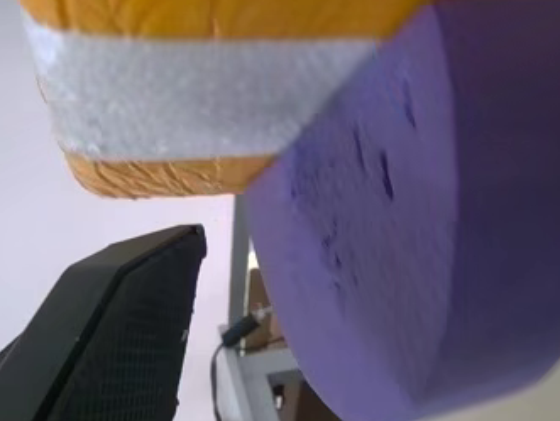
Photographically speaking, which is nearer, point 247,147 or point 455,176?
point 455,176

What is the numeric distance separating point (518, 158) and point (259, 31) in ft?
0.102

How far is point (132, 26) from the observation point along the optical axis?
7.3 cm

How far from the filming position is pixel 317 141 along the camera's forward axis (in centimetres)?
10.0

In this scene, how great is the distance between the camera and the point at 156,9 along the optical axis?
0.070 metres

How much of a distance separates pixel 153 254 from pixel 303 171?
3.2cm

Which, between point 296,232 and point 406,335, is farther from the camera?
point 296,232

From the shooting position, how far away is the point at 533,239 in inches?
2.83

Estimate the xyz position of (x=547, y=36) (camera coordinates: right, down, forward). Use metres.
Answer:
(0.028, -0.018, 0.066)

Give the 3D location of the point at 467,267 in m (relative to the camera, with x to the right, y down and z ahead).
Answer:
(0.020, 0.006, 0.070)

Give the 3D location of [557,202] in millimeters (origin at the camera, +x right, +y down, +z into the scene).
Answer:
(31, -1, 71)

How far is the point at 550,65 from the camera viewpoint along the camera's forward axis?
66 millimetres

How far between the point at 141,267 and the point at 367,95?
34mm

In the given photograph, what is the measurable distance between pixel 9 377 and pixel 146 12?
38 millimetres

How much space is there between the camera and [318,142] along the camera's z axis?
100 millimetres

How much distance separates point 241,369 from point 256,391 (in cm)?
3.3

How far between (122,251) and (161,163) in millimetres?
22

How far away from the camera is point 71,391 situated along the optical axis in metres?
0.065

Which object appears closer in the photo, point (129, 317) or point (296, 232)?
point (129, 317)

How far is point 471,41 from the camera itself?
0.064 metres

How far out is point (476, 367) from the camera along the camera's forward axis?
0.259 feet
